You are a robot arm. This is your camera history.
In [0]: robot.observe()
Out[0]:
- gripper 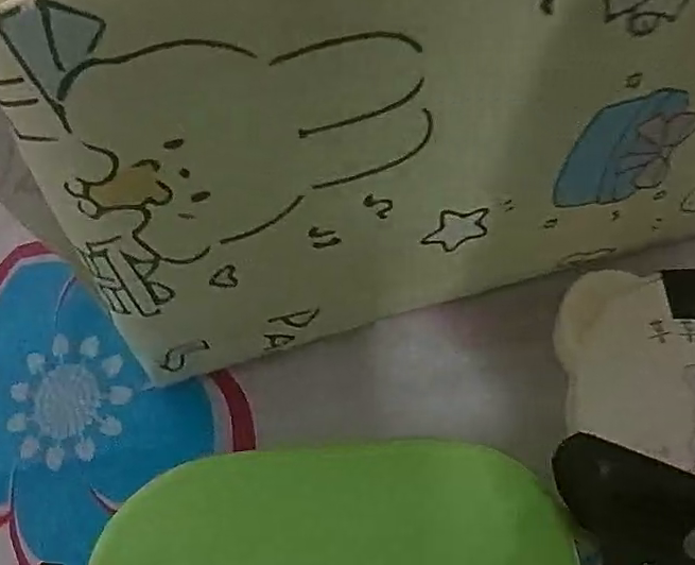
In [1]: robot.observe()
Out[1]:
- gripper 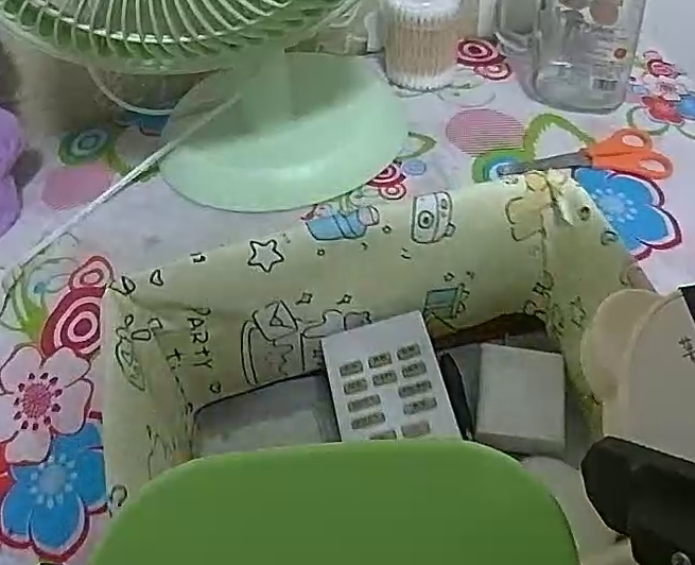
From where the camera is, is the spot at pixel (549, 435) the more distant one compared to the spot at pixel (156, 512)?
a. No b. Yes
b. Yes
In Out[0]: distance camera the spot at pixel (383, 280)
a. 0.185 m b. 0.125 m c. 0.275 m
b. 0.125 m
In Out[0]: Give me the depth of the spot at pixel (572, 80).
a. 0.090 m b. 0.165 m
a. 0.090 m
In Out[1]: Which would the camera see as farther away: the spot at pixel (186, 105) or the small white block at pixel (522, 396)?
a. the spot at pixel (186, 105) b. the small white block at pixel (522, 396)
a. the spot at pixel (186, 105)
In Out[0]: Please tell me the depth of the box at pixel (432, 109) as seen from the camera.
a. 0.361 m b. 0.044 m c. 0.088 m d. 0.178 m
c. 0.088 m
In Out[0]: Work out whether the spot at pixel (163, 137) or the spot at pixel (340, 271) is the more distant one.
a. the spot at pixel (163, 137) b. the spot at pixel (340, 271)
b. the spot at pixel (340, 271)
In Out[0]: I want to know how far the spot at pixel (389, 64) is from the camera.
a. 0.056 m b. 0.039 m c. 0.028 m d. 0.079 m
d. 0.079 m
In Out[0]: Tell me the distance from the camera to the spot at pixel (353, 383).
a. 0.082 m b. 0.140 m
b. 0.140 m
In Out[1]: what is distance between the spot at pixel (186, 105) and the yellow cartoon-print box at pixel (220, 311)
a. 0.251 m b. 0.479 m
a. 0.251 m
